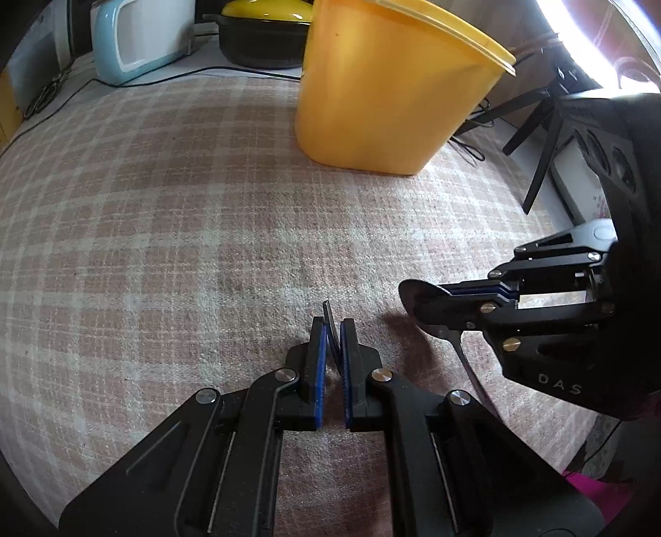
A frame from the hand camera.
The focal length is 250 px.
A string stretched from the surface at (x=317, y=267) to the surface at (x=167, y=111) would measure 9 inches.
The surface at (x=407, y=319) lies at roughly 6 inches from the camera.
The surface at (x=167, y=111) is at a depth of 7 inches.
